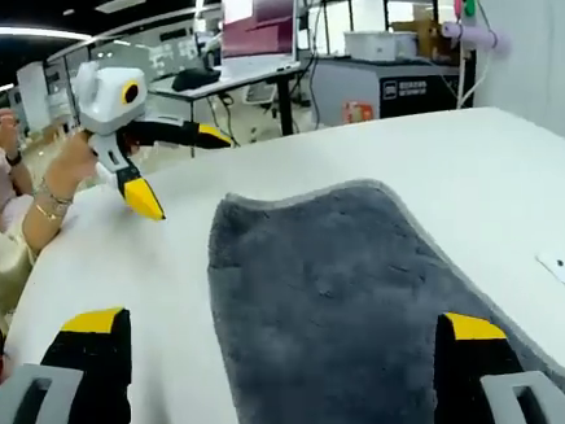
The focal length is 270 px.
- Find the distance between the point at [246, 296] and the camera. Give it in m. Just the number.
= 0.190
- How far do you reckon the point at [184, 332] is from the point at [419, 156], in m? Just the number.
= 0.410
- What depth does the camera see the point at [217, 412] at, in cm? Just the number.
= 13.8
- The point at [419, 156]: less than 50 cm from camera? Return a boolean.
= True
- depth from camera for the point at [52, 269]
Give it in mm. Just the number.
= 252
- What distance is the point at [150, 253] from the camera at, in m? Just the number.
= 0.274
